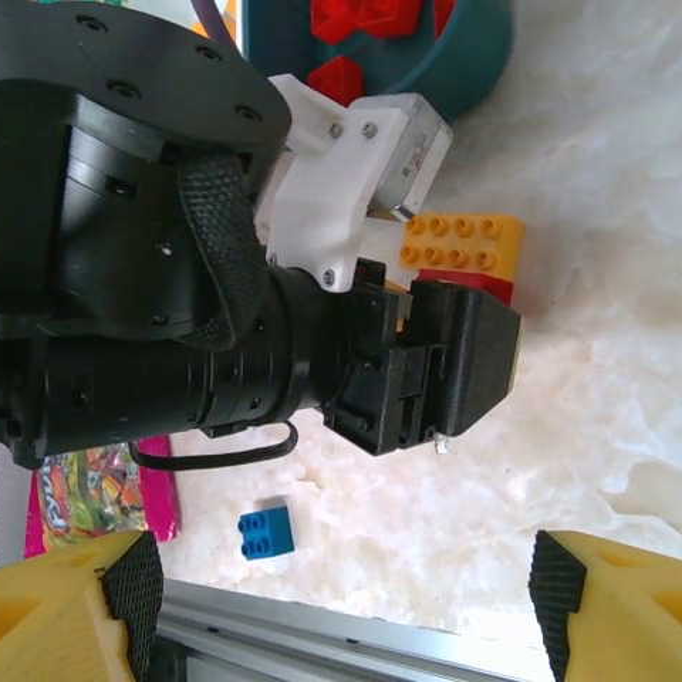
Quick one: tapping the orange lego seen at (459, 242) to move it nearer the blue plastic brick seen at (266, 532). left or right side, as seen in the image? Right
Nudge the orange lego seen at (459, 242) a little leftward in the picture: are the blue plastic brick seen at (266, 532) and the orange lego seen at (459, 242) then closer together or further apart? Closer together
